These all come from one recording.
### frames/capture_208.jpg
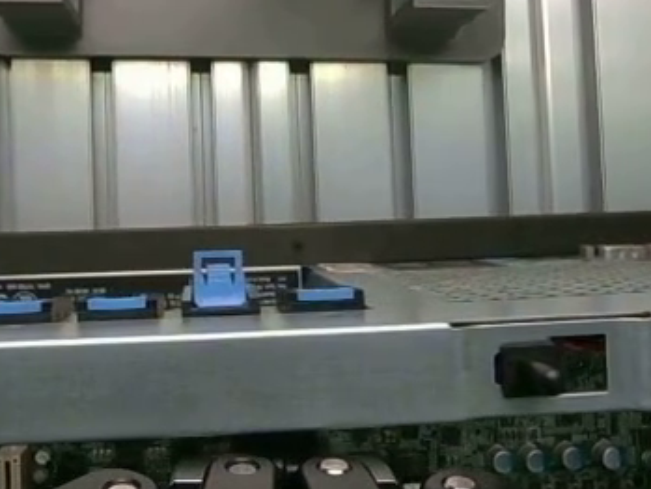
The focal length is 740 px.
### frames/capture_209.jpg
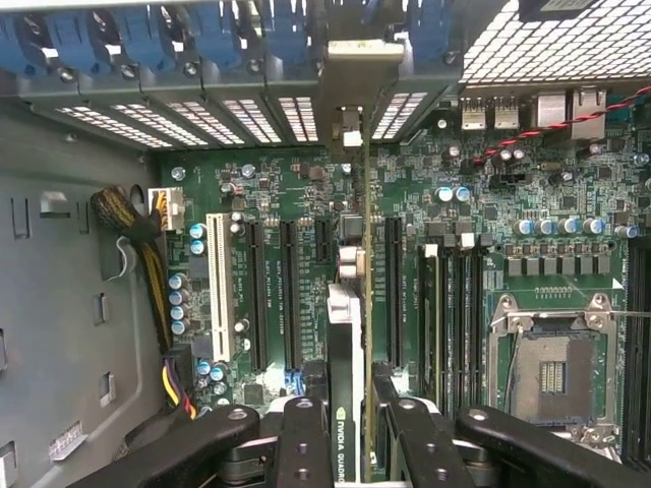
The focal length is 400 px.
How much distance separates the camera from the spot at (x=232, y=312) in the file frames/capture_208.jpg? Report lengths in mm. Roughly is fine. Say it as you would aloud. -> One hundred forty-five millimetres
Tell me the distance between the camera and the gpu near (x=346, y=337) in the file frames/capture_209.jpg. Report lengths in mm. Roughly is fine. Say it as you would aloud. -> One hundred twenty-seven millimetres
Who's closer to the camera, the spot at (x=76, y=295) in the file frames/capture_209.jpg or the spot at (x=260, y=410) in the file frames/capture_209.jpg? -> The spot at (x=76, y=295) in the file frames/capture_209.jpg
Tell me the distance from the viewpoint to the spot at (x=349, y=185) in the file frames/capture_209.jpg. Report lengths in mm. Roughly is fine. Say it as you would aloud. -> Two hundred thirty-seven millimetres
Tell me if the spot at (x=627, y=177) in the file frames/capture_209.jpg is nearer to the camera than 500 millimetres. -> Yes
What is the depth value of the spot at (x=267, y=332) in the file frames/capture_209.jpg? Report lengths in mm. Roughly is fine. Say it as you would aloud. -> Two hundred forty-four millimetres
